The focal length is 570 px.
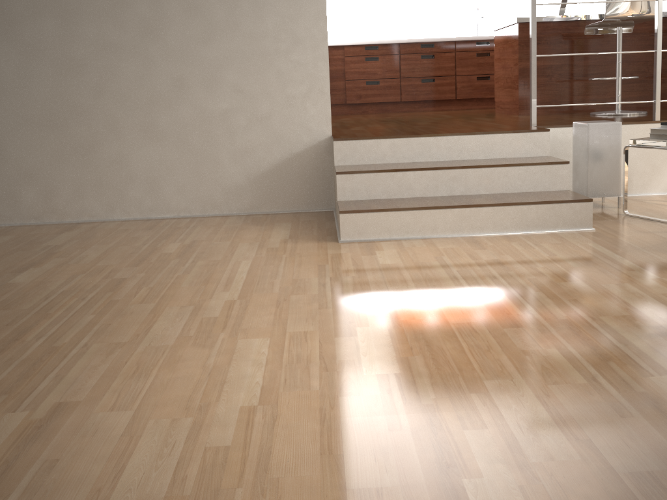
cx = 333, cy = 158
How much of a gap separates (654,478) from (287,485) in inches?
25.6

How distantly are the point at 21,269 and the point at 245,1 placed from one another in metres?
1.81

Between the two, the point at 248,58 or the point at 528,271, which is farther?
the point at 248,58

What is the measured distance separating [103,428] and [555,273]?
1.60 metres

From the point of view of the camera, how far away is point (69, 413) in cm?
130

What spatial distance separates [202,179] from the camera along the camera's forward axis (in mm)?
3386

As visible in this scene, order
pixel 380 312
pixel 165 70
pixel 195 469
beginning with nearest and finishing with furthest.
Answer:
1. pixel 195 469
2. pixel 380 312
3. pixel 165 70

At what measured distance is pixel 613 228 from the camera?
2723mm

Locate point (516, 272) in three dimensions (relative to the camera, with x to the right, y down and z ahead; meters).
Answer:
(0.69, 0.43, 2.15)

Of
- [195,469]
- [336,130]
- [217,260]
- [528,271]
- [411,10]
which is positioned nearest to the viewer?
[195,469]

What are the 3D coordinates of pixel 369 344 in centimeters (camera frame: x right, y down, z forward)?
(10, 52, 159)

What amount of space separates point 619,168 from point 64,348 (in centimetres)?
282

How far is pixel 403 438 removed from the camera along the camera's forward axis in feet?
3.79

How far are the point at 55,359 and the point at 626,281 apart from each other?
185 centimetres

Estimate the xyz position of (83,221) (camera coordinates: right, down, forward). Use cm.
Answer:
(-148, 37, 338)

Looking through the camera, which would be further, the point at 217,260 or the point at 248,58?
the point at 248,58

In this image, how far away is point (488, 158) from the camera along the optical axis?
10.4ft

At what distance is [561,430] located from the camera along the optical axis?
1.16 metres

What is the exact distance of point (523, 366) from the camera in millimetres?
1427

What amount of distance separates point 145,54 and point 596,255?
2.57m

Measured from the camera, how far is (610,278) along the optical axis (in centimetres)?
204

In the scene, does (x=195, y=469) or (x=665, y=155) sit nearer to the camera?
(x=195, y=469)

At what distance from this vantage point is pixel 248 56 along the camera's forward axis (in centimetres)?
331
